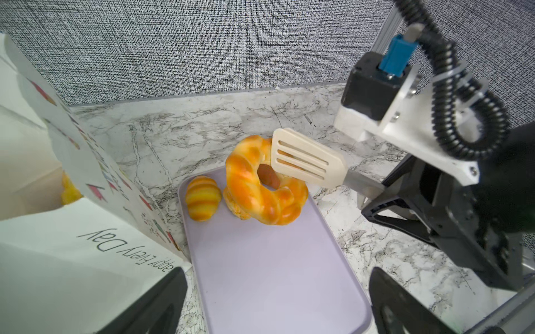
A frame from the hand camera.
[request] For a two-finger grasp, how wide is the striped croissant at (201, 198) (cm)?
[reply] 6.5 cm
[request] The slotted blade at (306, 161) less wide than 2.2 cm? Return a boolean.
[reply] false
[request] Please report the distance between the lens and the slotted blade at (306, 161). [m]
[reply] Roughly 0.211 m.
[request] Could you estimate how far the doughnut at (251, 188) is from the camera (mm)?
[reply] Roughly 192 mm.
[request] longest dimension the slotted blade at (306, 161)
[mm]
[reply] Best guess, 88 mm.
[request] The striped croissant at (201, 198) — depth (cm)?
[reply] It's about 35.5 cm away.
